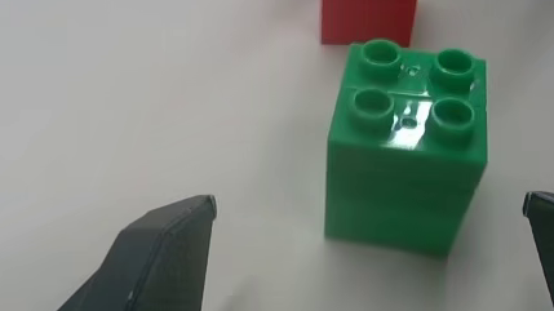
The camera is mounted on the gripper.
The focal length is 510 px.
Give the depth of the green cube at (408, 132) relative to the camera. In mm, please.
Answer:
103 millimeters
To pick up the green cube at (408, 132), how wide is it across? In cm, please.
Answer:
3.1 centimeters
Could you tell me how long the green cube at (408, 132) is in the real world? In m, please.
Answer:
0.046 meters
